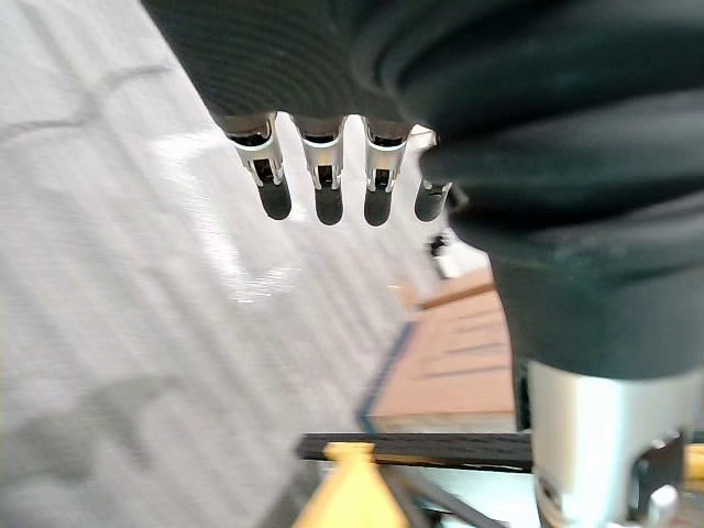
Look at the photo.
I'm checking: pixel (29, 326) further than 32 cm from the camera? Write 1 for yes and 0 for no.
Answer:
1
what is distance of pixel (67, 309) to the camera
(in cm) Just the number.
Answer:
49.4
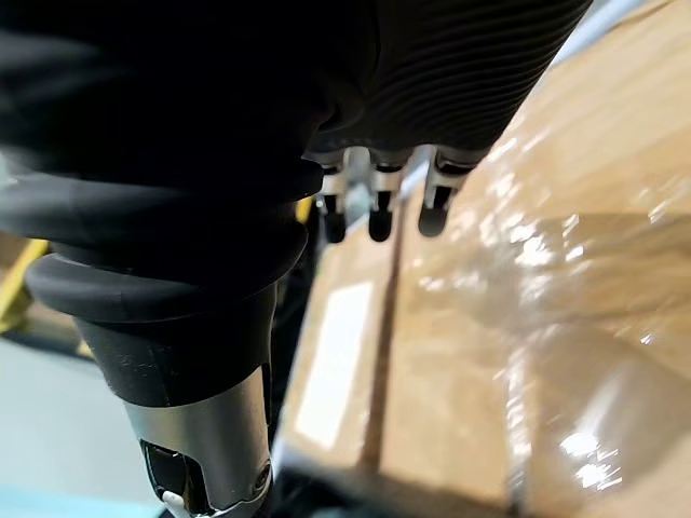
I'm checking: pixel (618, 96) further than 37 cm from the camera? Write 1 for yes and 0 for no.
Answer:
0
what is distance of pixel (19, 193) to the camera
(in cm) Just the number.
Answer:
4.6
